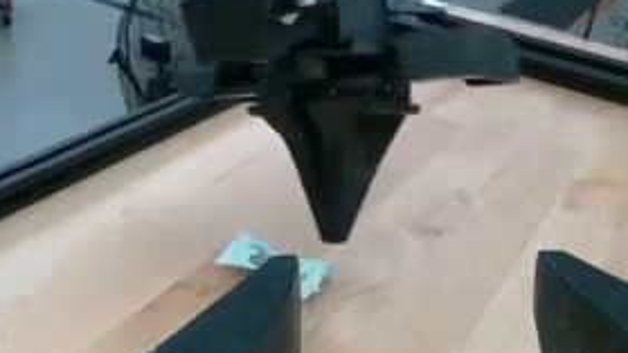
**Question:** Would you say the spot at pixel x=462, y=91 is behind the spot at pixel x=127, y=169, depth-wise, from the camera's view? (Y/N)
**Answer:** Y.

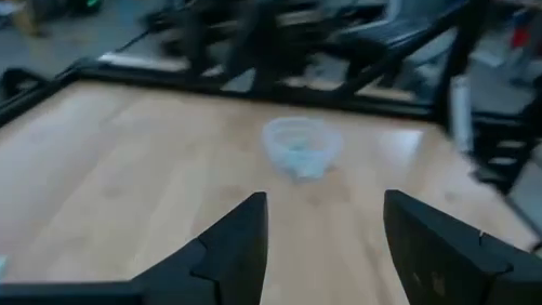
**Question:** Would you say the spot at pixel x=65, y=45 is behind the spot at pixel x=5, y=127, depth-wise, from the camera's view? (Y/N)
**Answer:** Y.

